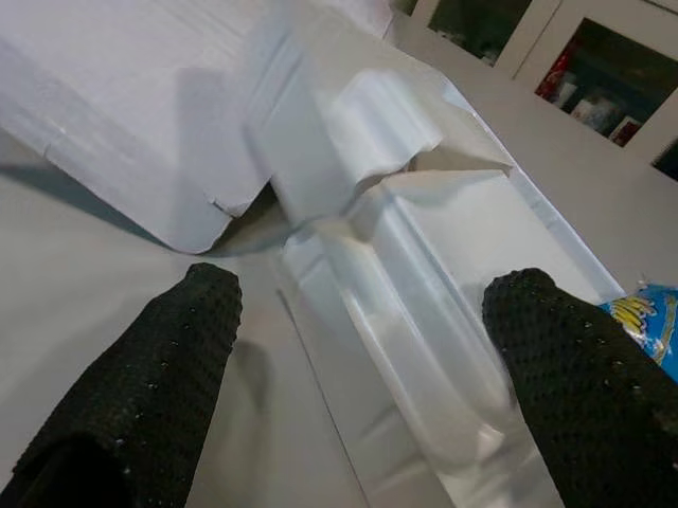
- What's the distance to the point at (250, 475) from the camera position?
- From the viewpoint of this photo, the point at (250, 475) is 9.0 cm away.
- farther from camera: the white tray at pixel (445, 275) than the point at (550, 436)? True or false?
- true
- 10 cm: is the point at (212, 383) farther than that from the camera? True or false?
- false
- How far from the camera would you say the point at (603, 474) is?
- From the lens, the point at (603, 474) is about 6.4 cm away.
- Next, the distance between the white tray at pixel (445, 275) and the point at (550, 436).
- The Euclidean distance from the white tray at pixel (445, 275) to the point at (550, 436) measures 3.7 cm.
